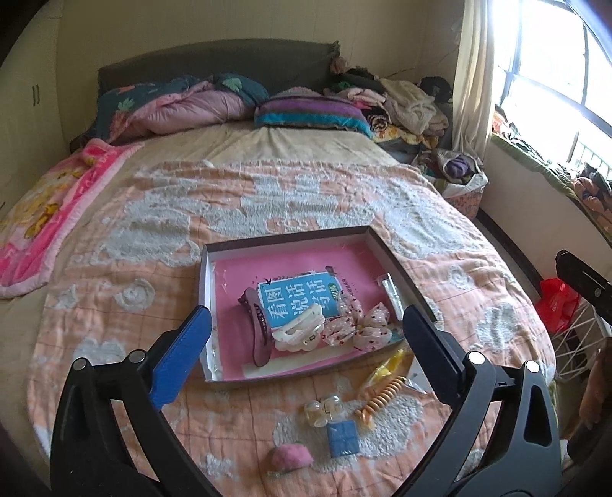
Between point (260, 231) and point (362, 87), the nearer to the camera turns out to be point (260, 231).
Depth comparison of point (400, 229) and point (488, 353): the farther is point (400, 229).
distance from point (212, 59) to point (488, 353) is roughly 223.9 centimetres
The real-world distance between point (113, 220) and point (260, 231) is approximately 38.4 centimetres.
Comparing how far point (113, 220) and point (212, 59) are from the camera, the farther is point (212, 59).
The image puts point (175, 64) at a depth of 127.4 centimetres.
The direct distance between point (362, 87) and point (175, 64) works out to 151.2 centimetres.
